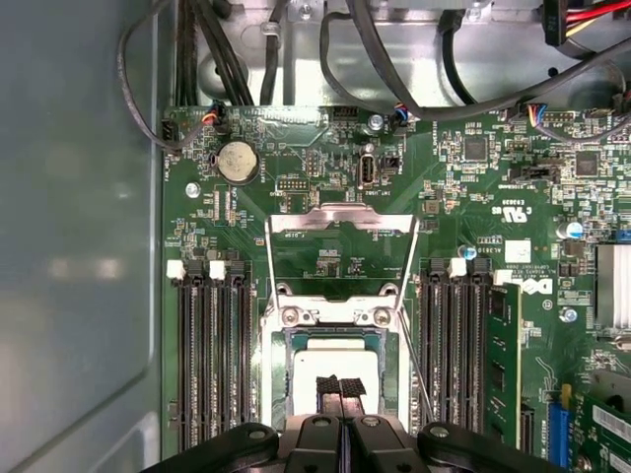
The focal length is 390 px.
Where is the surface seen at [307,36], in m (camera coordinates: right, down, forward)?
(-0.005, -0.114, 0.216)

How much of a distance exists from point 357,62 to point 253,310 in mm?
147

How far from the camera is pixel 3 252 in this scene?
0.104m

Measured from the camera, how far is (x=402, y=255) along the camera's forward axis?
202 millimetres

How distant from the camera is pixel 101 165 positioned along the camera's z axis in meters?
0.151

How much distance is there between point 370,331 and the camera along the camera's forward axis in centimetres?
19.7

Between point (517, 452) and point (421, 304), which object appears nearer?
point (517, 452)

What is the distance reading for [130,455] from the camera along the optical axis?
0.176 meters

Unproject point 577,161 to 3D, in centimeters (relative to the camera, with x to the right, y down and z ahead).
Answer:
(13.6, -4.2, 20.0)

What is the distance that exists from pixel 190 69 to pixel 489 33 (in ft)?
0.551

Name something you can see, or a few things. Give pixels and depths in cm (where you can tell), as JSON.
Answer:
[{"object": "thin metal lever", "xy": [422, 385], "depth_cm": 19.9}, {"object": "cover", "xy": [340, 220]}, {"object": "coin battery", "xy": [238, 161], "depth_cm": 19.6}, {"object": "socket", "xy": [268, 378], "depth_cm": 20.0}]

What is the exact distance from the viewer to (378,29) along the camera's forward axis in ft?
0.708

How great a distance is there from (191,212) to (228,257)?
1.20 inches

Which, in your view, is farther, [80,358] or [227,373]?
[227,373]

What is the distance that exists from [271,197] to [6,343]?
0.413 feet

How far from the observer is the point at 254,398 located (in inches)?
7.91

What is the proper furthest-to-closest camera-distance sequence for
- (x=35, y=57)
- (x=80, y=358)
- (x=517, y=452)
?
1. (x=80, y=358)
2. (x=35, y=57)
3. (x=517, y=452)

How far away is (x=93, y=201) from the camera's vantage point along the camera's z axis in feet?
0.479
